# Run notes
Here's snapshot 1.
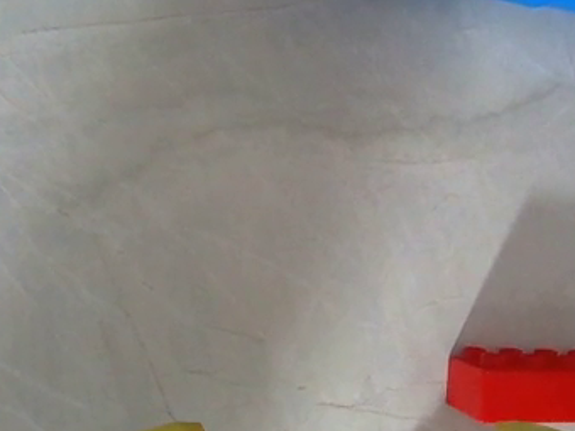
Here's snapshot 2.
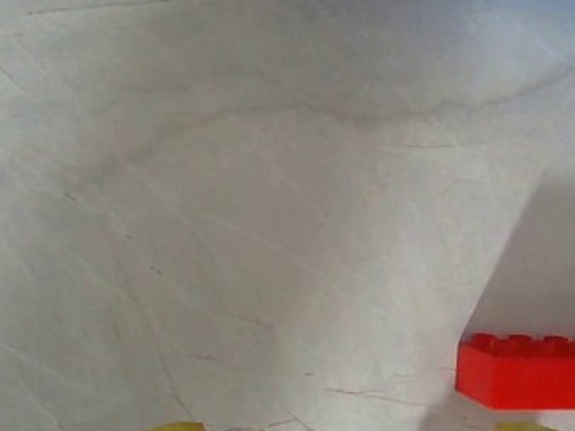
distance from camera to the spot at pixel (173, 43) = 24.7cm
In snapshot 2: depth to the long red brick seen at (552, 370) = 23.4cm
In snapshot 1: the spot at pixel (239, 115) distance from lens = 25.4cm
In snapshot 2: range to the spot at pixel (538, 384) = 23.3cm
